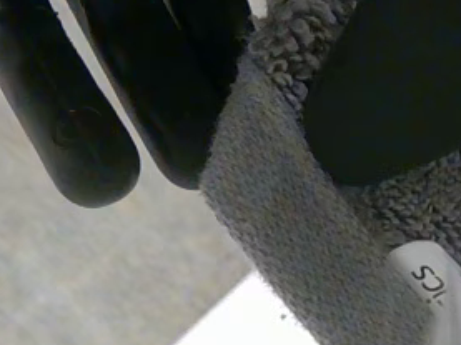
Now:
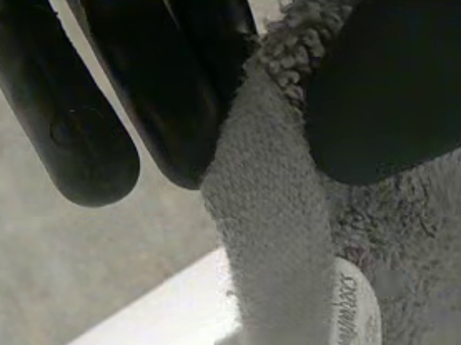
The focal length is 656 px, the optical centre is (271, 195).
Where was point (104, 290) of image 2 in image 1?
[144, 338]
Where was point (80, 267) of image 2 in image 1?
[117, 321]
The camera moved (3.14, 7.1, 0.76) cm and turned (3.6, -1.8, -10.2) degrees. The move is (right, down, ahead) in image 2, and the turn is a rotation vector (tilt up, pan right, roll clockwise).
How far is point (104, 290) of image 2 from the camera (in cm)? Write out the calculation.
Match in image 1: (144, 338)
Lens distortion: small
Corrected for the turn = (144, 338) rotated by (-3.6, 1.8, 10.2) degrees = (136, 357)
Shift in y = 357 - 290 = 67 px
Pixels from centre = 357 - 195 = 162 px
Depth = (focal length * move down - pixels from centre * move ahead) / shift = (656 * 7.1 - 162 * 0.76) / 67 = (4657.6 - 123.12) / 67 = 4534.48 / 67 = 67.7 cm
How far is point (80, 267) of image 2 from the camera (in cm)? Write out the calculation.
Match in image 1: (117, 321)
Lens distortion: small
Corrected for the turn = (117, 321) rotated by (-3.6, 1.8, 10.2) degrees = (113, 335)
Shift in y = 335 - 267 = 68 px
Pixels from centre = 335 - 195 = 140 px
Depth = (focal length * move down - pixels from centre * move ahead) / shift = (656 * 7.1 - 140 * 0.76) / 68 = (4657.6 - 106.4) / 68 = 4551.2 / 68 = 66.9 cm
